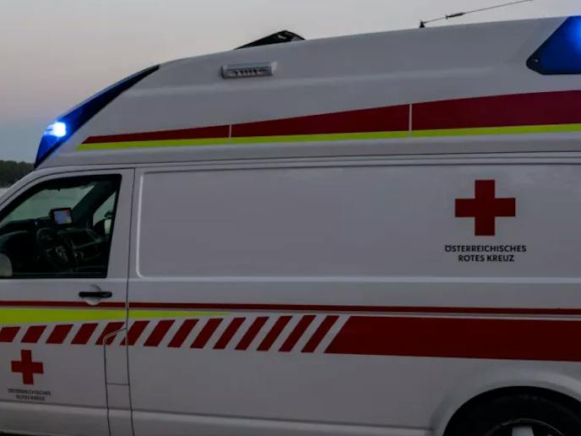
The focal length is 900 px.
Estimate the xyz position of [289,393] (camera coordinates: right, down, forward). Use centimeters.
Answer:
(-1, 94, 487)

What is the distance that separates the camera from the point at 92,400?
512 centimetres

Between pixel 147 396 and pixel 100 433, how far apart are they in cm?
40

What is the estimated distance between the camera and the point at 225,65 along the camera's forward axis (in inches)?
203

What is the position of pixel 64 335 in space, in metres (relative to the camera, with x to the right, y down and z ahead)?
(-1.31, 0.68, 5.10)

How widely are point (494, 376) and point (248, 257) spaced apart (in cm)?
137

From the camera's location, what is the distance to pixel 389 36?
4.99m

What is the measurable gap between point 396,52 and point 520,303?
1.44 meters

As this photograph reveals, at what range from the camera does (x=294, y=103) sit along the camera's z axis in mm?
5012

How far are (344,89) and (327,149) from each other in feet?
1.12

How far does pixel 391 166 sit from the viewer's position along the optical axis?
15.8ft

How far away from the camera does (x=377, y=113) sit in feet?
16.1

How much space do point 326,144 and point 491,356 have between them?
53.3 inches

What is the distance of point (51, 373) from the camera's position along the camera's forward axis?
5.15 meters

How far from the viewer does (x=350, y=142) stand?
4891 mm

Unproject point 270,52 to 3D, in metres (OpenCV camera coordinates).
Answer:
(-0.12, -0.92, 5.15)

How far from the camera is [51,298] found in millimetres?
5114

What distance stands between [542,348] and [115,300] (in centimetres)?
224
